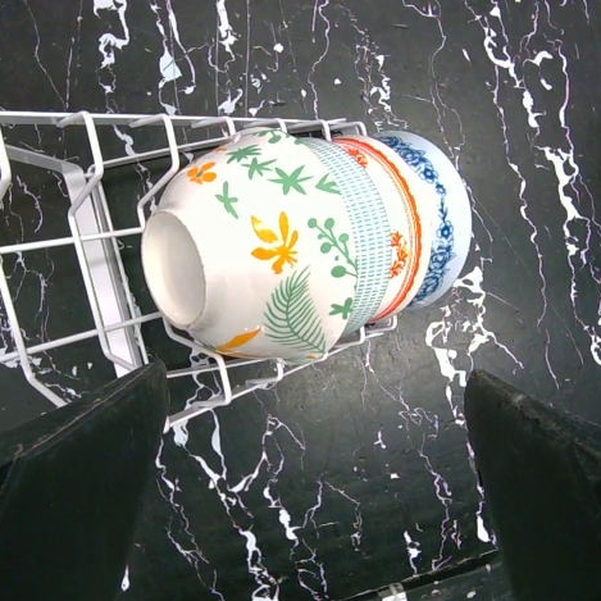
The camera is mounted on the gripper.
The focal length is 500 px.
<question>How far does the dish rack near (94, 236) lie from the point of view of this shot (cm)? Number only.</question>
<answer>25.0</answer>
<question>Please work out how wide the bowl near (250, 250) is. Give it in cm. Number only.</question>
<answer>9.7</answer>
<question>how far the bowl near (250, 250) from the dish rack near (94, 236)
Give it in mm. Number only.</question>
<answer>99</answer>
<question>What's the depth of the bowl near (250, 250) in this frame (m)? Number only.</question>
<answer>0.201</answer>
